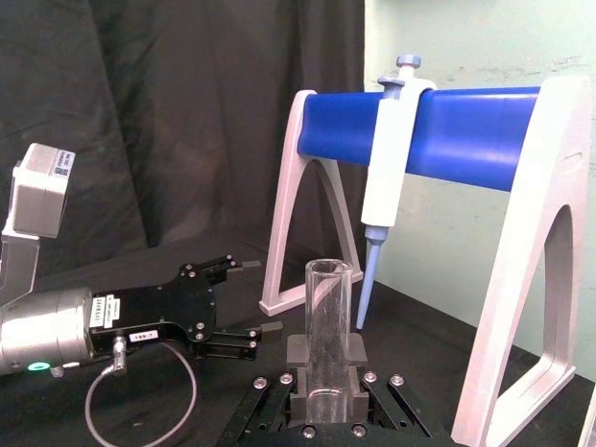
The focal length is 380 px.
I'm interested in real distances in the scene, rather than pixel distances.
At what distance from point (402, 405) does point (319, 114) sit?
1.129ft

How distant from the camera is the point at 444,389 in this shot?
370 millimetres

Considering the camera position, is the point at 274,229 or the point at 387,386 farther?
the point at 274,229

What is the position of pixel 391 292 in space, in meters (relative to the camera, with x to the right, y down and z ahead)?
(0.133, 0.098, 0.538)

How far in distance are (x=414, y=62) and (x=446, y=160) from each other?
0.264 feet

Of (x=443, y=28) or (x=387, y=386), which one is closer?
(x=387, y=386)

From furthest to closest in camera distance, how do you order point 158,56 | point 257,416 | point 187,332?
point 158,56
point 187,332
point 257,416

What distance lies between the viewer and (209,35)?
26.69 inches

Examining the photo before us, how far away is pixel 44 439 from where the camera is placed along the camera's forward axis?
332mm

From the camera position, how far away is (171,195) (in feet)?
2.401

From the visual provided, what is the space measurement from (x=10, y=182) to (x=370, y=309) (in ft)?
1.878

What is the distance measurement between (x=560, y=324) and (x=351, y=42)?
2.072 ft

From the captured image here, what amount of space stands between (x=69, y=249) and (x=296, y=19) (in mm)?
597

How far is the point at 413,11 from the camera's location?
0.707m

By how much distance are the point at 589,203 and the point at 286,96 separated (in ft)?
1.833

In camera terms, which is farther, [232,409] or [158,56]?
[158,56]

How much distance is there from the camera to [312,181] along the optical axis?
865 mm

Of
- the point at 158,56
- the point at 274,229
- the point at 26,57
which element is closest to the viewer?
the point at 274,229

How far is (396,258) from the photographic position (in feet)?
3.040

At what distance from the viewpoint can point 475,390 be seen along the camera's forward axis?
0.890 feet

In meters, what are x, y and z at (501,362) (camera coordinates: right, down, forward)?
(0.140, 0.096, 0.258)

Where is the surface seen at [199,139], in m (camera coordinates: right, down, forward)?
(-0.190, -0.162, 0.727)

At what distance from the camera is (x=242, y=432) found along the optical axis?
11.4cm
